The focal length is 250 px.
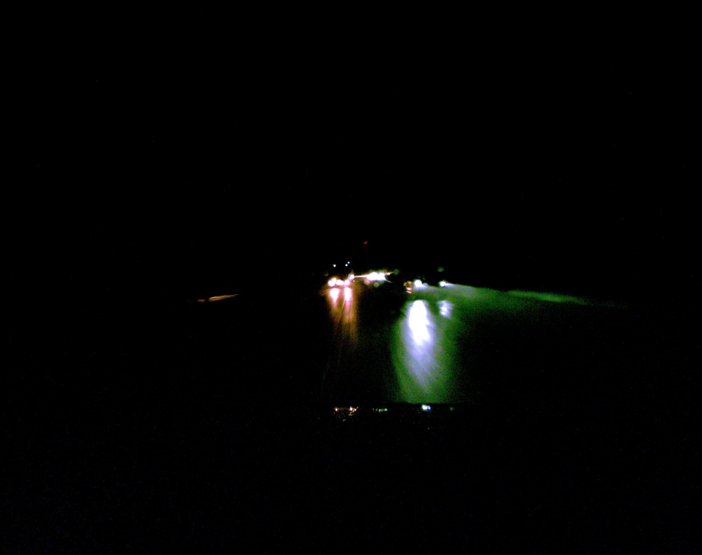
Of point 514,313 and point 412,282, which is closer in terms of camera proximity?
point 514,313

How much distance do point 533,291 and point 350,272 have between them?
28013 mm

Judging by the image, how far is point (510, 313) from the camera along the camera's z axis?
9973mm

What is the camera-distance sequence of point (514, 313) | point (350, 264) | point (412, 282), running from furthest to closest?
1. point (350, 264)
2. point (412, 282)
3. point (514, 313)

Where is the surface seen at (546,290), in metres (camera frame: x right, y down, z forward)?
(8.45, 0.46, 10.71)

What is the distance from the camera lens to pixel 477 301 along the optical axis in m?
14.6

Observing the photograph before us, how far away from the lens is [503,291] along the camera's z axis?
13.7m

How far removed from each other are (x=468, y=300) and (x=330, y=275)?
3874 cm

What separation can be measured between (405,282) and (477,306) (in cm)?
814

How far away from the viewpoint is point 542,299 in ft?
35.2

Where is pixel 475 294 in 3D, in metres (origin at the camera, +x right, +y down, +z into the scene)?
(8.26, 0.98, 16.56)

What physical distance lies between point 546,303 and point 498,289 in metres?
3.56

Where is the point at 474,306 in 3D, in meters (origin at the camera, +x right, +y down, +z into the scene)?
(6.20, 1.33, 12.50)

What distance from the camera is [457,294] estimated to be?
19.6 meters

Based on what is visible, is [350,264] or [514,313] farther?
[350,264]

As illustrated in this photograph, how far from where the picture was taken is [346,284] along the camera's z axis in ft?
124

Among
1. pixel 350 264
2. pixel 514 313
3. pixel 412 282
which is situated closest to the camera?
pixel 514 313

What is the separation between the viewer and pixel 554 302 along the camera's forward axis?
10.1 metres

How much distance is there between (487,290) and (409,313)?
7.34 meters

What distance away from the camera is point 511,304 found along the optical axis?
501 inches

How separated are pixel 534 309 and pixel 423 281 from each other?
950 cm

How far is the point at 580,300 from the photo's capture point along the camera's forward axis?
9.03 meters
